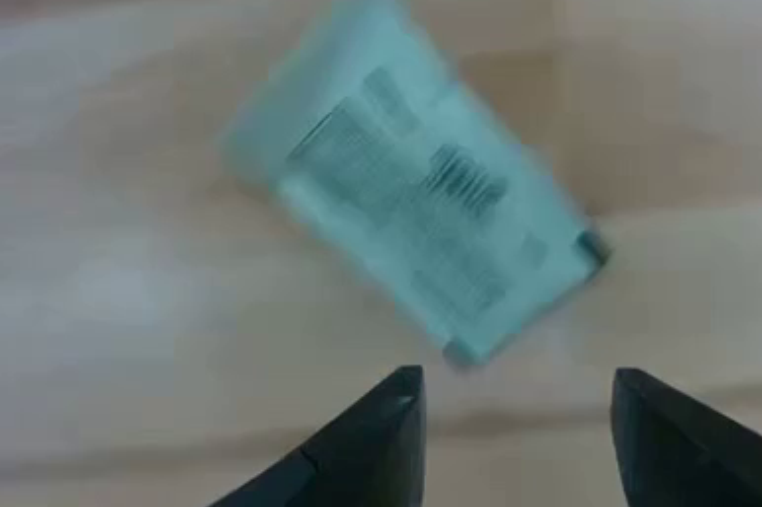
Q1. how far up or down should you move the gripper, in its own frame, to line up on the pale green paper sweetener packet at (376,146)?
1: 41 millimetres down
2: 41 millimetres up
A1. 2

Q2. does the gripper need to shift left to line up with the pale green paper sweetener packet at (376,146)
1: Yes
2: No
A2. 1

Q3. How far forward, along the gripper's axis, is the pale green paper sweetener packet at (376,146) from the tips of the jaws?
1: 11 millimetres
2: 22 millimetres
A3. 1

